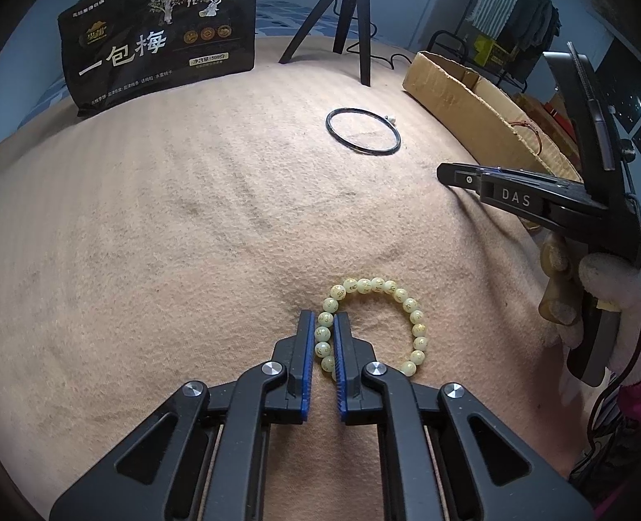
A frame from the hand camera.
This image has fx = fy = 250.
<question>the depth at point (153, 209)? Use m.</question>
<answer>0.131 m</answer>
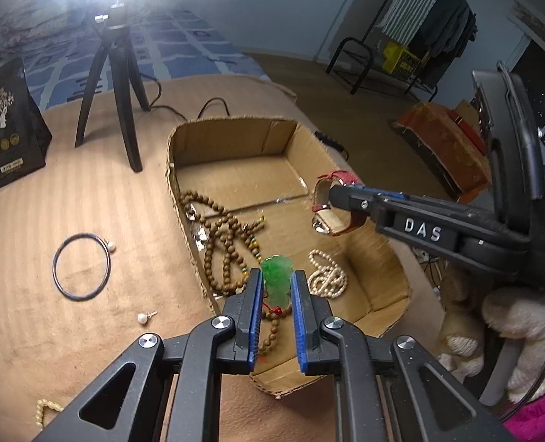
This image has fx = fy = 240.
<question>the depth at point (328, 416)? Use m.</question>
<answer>0.169 m</answer>
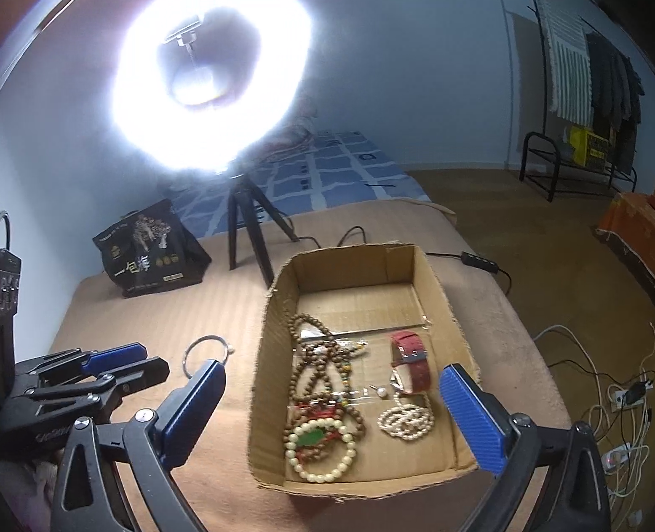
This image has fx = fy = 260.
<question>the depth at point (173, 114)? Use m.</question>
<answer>0.257 m</answer>
